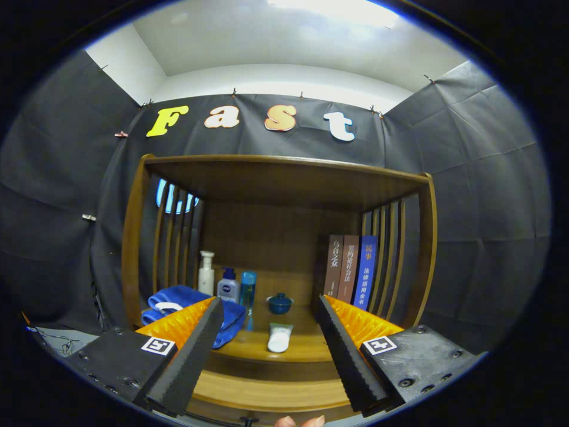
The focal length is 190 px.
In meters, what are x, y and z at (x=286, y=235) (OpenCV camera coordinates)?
(0.007, 0.078, 0.609)

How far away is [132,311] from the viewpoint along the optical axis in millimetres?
234

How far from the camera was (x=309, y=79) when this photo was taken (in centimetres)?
130.4

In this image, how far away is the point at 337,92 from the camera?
1271mm

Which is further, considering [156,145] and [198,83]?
[198,83]

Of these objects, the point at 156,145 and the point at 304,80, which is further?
the point at 304,80

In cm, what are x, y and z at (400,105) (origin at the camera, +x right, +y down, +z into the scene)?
(86.9, -92.2, 101.5)

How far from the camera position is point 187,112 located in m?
1.089

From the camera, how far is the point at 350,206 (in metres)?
0.555

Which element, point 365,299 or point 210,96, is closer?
point 365,299

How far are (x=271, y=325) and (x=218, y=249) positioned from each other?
0.330 meters

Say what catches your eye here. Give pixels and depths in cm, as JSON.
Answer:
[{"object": "little blue lidded bowl", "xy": [280, 303], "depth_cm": 45.4}, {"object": "white tube", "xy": [279, 338], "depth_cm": 29.5}, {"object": "folded blue towel", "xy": [173, 296], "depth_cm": 31.3}, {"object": "small dark-blue bottle", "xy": [227, 286], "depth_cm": 47.0}, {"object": "white pump bottle", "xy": [206, 273], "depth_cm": 45.6}, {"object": "wooden cabinet", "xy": [280, 178], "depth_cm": 36.2}]

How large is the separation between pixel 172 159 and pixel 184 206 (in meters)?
0.222

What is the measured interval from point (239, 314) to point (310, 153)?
989mm

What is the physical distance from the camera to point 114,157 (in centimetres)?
91.1

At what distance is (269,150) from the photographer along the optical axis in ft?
3.427

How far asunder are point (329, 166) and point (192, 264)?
508 millimetres

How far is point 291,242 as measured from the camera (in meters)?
0.604
